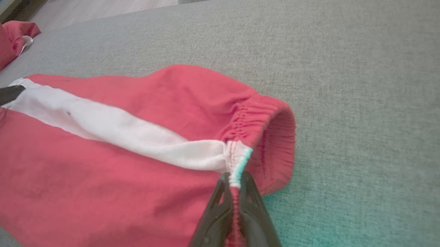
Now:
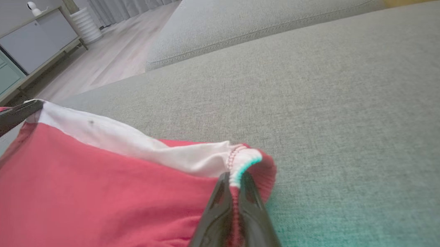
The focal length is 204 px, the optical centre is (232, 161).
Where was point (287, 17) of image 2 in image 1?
out of view
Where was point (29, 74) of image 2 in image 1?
out of view
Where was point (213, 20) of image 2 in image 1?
out of view
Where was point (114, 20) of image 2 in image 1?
out of view
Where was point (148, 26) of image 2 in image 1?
out of view
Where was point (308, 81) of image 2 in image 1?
[384, 110]
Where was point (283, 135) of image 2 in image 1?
[330, 191]
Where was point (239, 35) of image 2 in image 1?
out of view
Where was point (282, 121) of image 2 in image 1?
[334, 168]
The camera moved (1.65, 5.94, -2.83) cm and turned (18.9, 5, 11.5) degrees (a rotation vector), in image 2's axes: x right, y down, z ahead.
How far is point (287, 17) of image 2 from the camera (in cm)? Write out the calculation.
Match in image 1: out of view, so can't triangulate
Depth: about 39.2 cm
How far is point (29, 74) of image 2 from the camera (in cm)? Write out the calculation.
Match in image 1: out of view, so can't triangulate
Depth: about 176.5 cm
